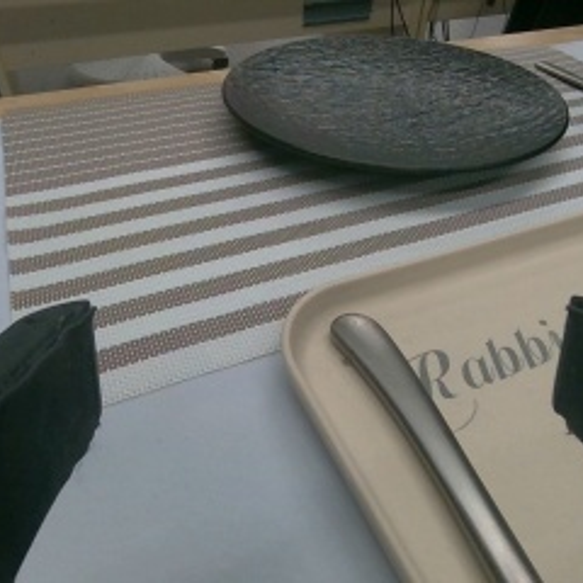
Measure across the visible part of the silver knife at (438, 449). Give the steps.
True size ≈ 1.2 cm
Opposite edges: (422, 460), (455, 439)
Apparent size = √((455 - 422)² + (460 - 439)²) = 39 px
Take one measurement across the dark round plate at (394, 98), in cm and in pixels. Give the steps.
True size ≈ 20.0 cm
Opposite edges: (221, 92), (568, 117)
Apparent size = √((568 - 221)² + (117 - 92)²) = 348 px
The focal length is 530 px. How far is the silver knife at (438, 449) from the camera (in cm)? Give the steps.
Depth = focal length · true size / apparent size = 530 · 1.2 / 39 = 16.3 cm
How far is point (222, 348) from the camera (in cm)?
19.4
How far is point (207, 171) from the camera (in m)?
0.291
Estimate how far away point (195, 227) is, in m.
0.251
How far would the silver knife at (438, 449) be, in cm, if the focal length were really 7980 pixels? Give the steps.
Depth = focal length · true size / apparent size = 7980 · 1.2 / 39 = 245.5 cm
